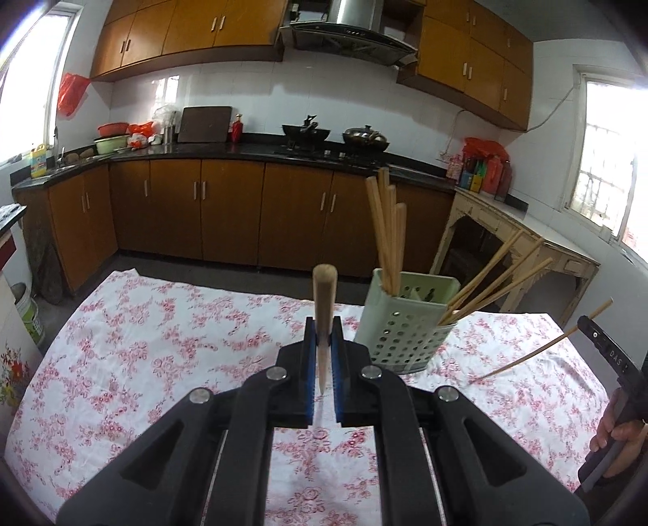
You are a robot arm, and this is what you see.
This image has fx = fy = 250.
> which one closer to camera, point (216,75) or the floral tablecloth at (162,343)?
The floral tablecloth at (162,343) sits closer.
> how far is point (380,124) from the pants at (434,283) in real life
I can't spot any pants.
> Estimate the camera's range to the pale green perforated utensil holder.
About 0.28 metres.
